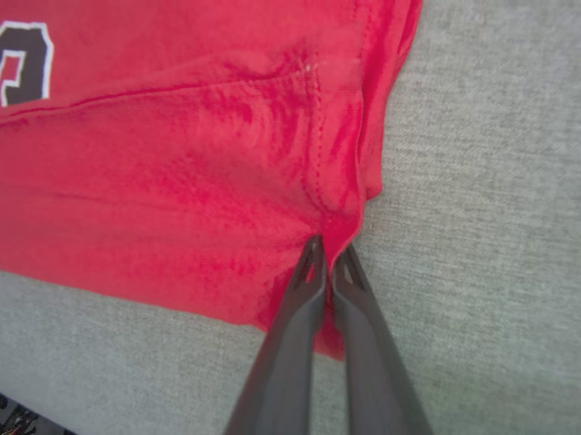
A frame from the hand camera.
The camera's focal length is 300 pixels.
How far does the camera sit from pixel x=155, y=293? 11.6 centimetres
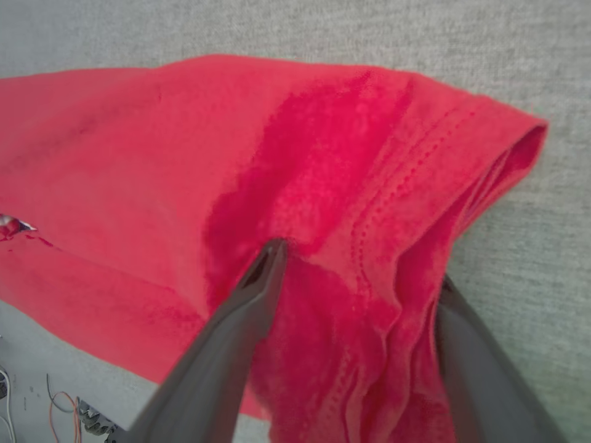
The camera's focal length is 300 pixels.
How far does the camera sit from pixel x=250, y=50? 11.7 centimetres
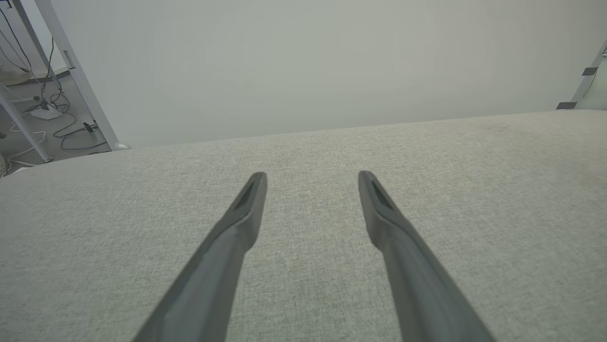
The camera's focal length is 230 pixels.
How far does the camera sit from pixel x=73, y=100? 156.8 centimetres
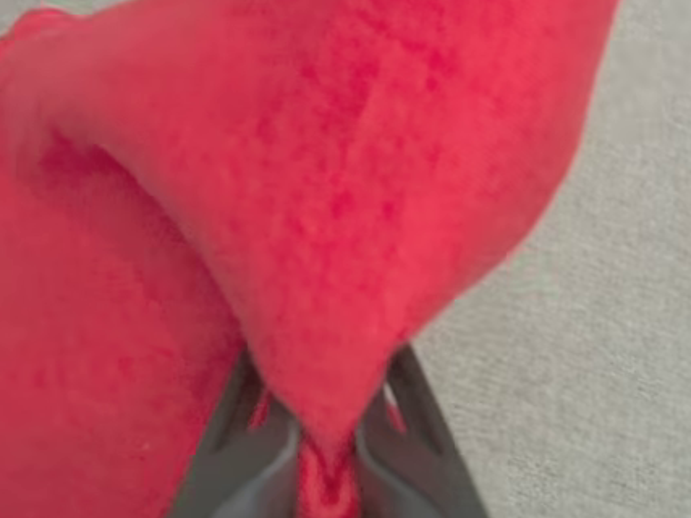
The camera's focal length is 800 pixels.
How far does the camera sit from pixel x=552, y=331? 28.0 centimetres
